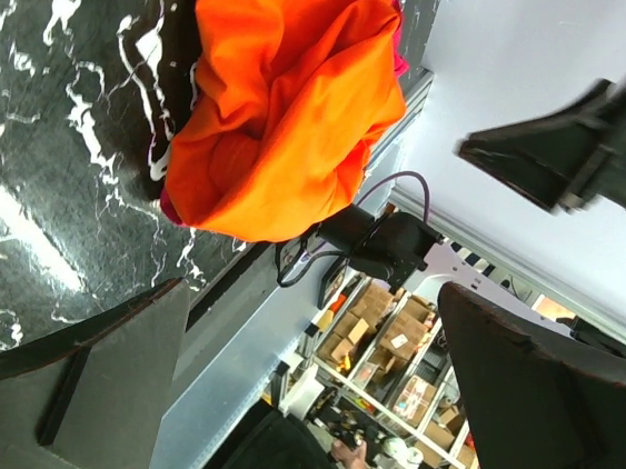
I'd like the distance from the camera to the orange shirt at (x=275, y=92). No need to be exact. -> The camera is 25 centimeters from the orange shirt at (x=275, y=92).
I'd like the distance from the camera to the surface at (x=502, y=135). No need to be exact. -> The camera is 30 centimeters from the surface at (x=502, y=135).
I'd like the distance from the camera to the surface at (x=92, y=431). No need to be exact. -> The camera is 8 centimeters from the surface at (x=92, y=431).
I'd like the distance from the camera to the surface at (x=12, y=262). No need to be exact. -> The camera is 22 centimeters from the surface at (x=12, y=262).
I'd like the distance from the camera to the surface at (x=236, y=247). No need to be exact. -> The camera is 43 centimeters from the surface at (x=236, y=247).
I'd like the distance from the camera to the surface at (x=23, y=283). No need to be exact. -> The camera is 23 centimeters from the surface at (x=23, y=283).
